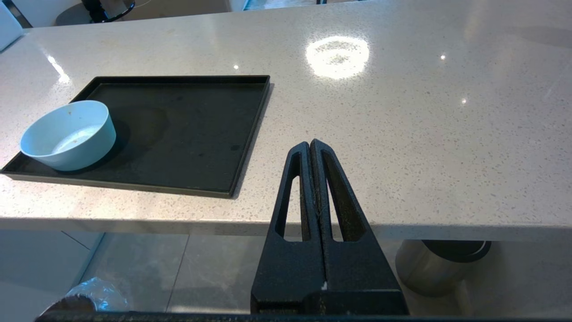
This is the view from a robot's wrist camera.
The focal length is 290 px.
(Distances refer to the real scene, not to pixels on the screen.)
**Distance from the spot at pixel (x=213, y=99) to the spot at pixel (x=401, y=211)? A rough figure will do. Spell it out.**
Thirty-four centimetres.

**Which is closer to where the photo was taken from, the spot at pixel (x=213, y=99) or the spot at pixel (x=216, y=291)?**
The spot at pixel (x=213, y=99).

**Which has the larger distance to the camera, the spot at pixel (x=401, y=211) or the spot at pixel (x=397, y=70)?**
The spot at pixel (x=397, y=70).

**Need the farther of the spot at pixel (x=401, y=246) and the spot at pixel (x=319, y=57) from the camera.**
The spot at pixel (x=401, y=246).

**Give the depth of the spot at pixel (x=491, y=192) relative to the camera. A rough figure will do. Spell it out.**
Thirty-two centimetres.

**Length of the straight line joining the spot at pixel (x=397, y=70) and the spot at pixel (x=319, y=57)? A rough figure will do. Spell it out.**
Fifteen centimetres.

